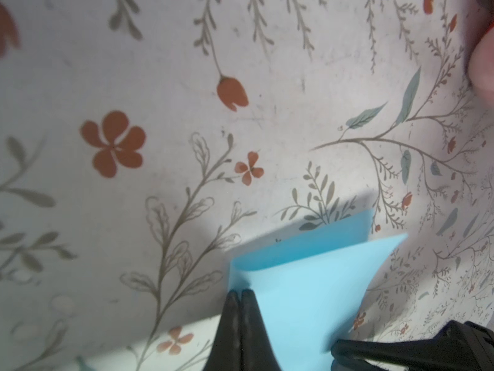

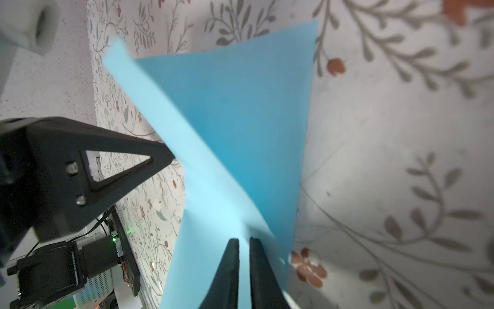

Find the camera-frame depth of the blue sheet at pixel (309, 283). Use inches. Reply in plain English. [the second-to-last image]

Looks like 4.7 inches.

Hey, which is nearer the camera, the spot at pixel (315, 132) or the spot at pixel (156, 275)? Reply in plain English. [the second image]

That's the spot at pixel (315, 132).

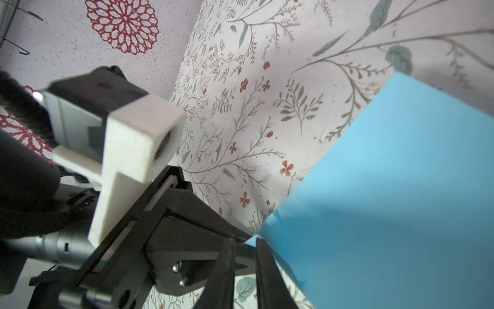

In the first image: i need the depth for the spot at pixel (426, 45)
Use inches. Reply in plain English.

4.3 inches, roughly.

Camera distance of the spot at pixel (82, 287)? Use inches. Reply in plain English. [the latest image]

I'd say 3.4 inches.

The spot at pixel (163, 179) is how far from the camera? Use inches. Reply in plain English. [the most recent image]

Estimated at 5.9 inches.

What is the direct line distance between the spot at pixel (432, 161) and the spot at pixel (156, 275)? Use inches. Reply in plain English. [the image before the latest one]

About 12.3 inches, straight-line.

